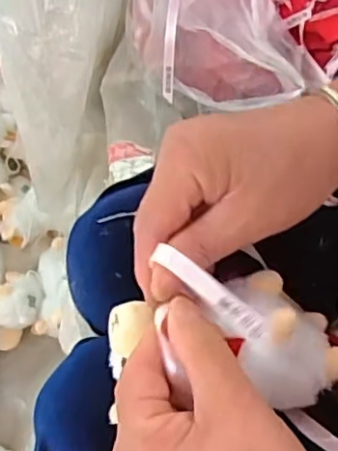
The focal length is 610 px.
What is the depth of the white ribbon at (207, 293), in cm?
27.7
